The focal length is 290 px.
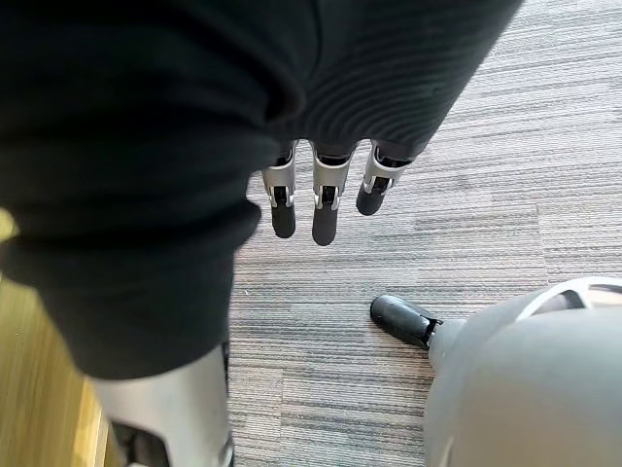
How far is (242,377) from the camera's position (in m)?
0.575

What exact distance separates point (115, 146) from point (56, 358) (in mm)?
393

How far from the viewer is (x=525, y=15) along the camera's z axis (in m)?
0.576

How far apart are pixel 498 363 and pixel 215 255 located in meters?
0.152

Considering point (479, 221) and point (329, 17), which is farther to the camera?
point (479, 221)

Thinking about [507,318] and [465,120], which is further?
[465,120]

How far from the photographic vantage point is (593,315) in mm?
136

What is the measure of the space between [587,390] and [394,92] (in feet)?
0.424

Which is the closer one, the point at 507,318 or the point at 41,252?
the point at 41,252

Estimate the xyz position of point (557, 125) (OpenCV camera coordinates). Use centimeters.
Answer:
(45.5, -21.4, 51.8)

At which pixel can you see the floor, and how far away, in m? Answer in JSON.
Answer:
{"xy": [437, 147], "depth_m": 0.566}

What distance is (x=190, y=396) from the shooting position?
6.0cm

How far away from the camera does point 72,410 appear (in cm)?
32.2

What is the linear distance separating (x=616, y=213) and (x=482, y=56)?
2.042ft

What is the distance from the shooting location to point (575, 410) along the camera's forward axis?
10.4cm

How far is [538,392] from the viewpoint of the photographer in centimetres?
12.2

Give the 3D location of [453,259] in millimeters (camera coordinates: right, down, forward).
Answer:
(267, 26, 519)

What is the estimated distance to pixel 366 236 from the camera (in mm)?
567
